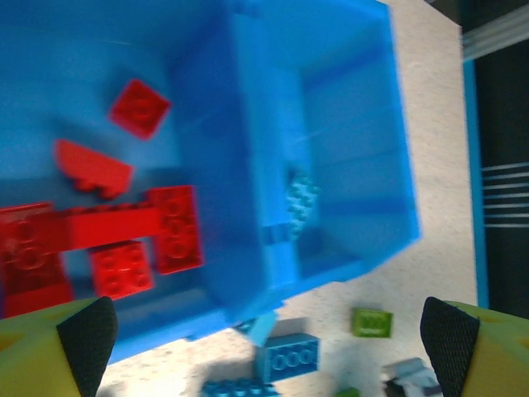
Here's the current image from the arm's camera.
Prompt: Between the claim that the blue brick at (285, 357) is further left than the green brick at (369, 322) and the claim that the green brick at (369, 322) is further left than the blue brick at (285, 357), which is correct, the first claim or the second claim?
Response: the first claim

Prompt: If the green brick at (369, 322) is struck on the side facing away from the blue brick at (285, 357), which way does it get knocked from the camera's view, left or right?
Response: left

